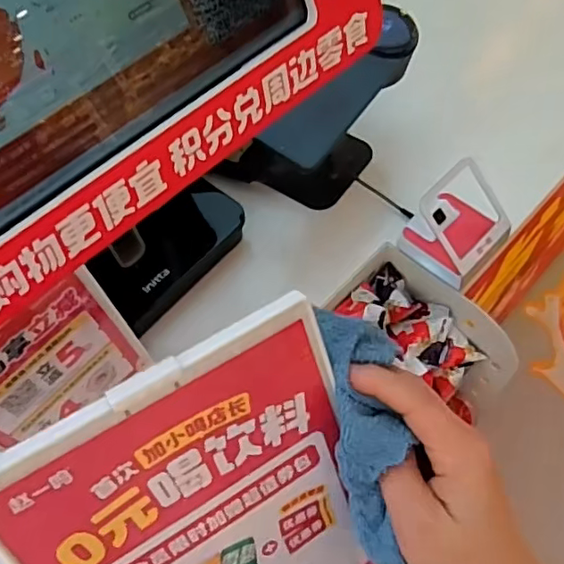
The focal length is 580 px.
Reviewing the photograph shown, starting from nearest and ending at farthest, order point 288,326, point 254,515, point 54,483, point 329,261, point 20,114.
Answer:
point 54,483
point 288,326
point 254,515
point 20,114
point 329,261

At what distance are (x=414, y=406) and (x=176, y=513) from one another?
0.382ft

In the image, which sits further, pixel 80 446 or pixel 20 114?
pixel 20 114

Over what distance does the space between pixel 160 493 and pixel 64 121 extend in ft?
0.735

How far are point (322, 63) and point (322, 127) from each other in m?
0.146

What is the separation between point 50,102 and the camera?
1.109 ft

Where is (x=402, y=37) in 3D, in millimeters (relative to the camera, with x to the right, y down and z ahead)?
(134, -269, 643)

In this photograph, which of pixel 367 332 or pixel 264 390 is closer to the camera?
pixel 264 390

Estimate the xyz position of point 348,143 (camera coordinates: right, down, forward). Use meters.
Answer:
(0.083, -0.174, 0.730)

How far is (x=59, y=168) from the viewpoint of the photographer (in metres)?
0.357

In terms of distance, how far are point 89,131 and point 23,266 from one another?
9.1cm

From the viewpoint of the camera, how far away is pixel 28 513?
0.734ft

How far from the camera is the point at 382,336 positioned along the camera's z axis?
0.295 meters

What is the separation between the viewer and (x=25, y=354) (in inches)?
18.25

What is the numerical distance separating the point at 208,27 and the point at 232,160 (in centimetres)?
39.8

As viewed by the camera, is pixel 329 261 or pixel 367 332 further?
pixel 329 261

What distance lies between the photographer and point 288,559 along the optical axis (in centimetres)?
30.1

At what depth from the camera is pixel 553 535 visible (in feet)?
5.485

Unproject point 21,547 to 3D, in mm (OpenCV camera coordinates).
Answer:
(-102, 104, 228)

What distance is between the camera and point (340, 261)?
1.053 meters

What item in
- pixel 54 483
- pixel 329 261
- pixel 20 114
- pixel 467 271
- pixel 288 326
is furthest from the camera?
pixel 329 261

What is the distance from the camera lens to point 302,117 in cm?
57.6

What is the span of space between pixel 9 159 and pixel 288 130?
296mm
